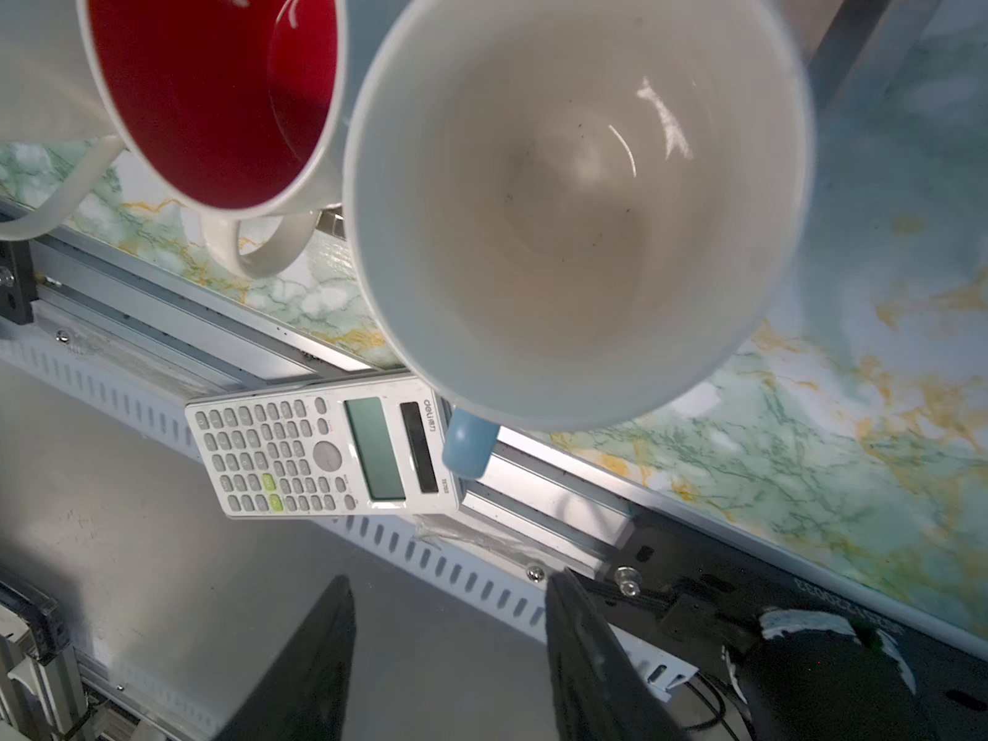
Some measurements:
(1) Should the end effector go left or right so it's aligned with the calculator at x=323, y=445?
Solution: left
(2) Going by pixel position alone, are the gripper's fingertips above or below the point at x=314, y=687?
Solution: Above.
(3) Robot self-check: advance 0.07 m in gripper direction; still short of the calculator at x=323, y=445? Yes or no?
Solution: Yes.
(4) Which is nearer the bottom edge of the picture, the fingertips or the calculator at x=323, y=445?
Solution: The fingertips.
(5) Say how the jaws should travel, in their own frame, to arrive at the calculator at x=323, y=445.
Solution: Left by 0.064 m, then down by 0.053 m, then forward by 0.123 m.
